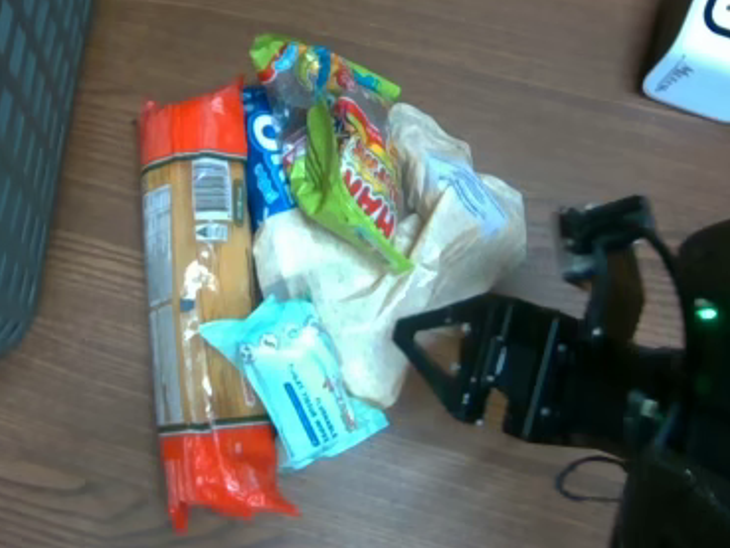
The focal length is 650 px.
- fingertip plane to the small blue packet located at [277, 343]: 0.256 meters.
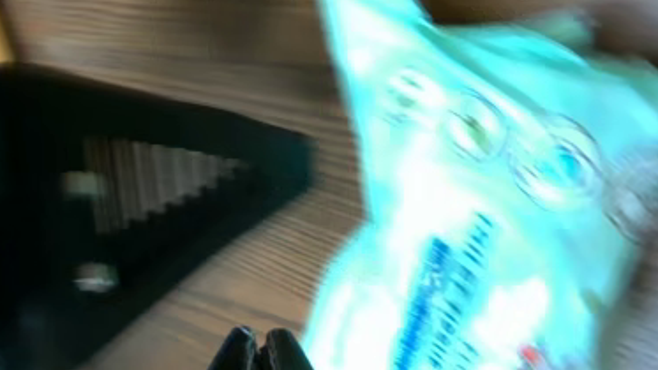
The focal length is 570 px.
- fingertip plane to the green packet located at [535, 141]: 0.023 meters.
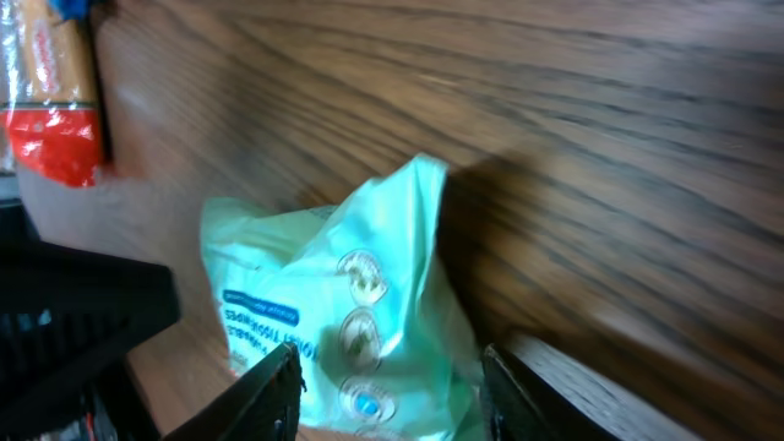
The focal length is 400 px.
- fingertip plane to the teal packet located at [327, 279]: 0.014 meters.
